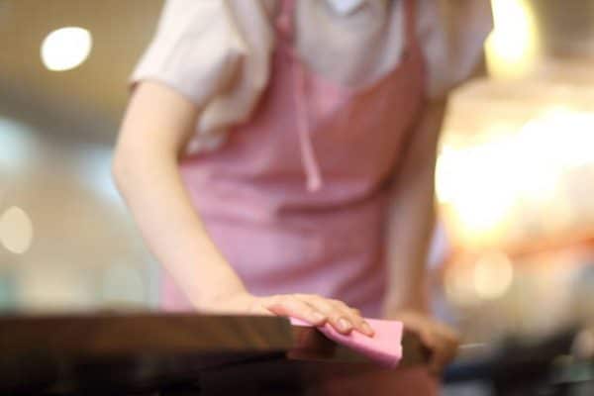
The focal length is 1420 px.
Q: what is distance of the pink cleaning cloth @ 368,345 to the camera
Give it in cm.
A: 166 cm
